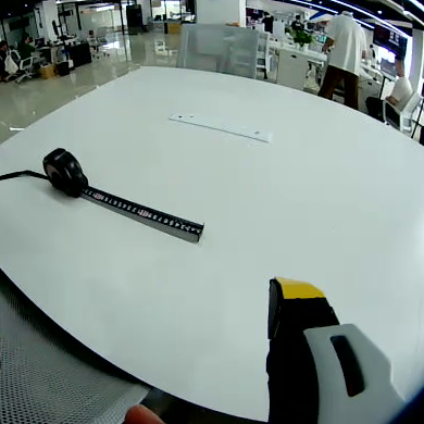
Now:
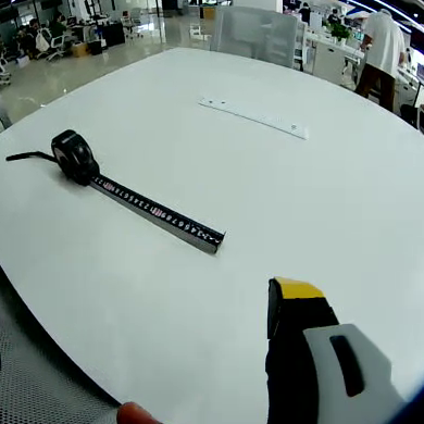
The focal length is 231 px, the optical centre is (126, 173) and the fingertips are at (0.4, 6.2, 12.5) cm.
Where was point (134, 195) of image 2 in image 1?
[122, 201]
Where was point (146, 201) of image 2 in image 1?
[133, 205]
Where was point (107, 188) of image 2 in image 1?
[96, 198]
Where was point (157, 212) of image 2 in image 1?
[144, 213]
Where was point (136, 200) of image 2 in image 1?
[124, 205]
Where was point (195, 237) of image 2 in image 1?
[179, 230]
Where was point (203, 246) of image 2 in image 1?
[186, 237]
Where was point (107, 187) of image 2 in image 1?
[96, 197]
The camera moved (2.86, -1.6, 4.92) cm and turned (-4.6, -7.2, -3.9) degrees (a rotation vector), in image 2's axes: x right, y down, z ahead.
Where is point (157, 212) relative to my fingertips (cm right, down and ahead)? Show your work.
Match in image 1: (144, 213)
Lens distortion: small
Corrected for the turn = (144, 213) rotated by (4.6, 7.2, 3.9) degrees = (171, 197)
Parallax in y = 197 - 212 = -15 px
Pixels from centre = 197 - 173 = 24 px
Depth = (focal length * move down - pixels from centre * move ahead) / parallax = (231 * (-1.6) - 24 * 4.92) / (-15) = (-369.6 - 118.08) / (-15) = -487.68 / (-15) = 32.5 cm
Right of the camera = (x - centre x) * depth / focal length = (157 - 126) * 32.5 / 231 = 4.4 cm
Down from the camera = (y - centre y) * depth / focal length = (212 - 173) * 32.5 / 231 = 5.5 cm
From the fingertips = (right, down, depth) - fingertips = (4.4, 5.5, 32.5) - (0.4, 6.2, 12.5) = (4.0, -0.7, 20.0) cm
Is that point where the fingertips would close? no
